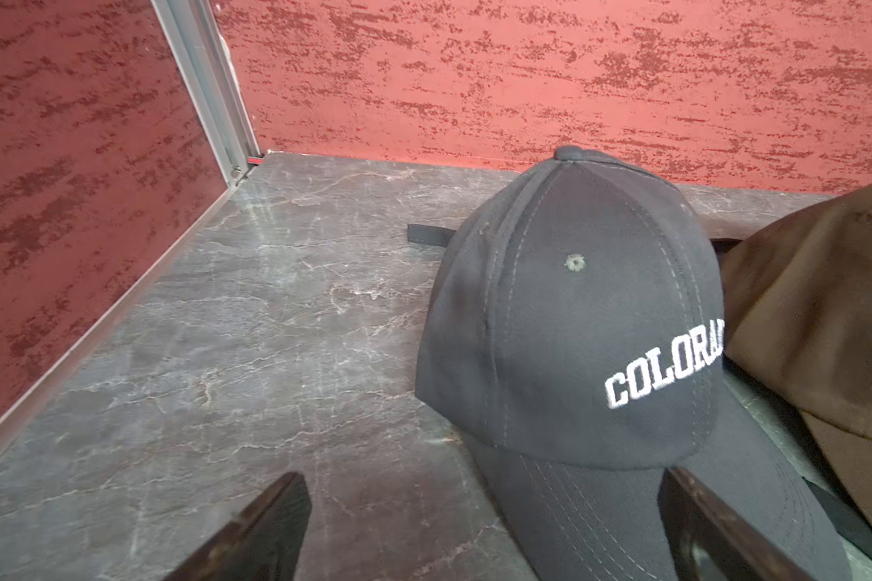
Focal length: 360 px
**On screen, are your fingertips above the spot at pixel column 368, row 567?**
Yes.

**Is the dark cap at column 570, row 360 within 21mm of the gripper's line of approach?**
no

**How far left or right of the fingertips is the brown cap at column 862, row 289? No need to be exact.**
Roughly 190mm right.

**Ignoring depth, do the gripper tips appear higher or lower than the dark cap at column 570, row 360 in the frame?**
The gripper tips are lower in the frame.

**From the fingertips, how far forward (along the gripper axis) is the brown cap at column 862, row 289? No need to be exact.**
Something like 97mm.

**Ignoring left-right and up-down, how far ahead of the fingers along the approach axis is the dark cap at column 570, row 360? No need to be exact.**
57mm forward.

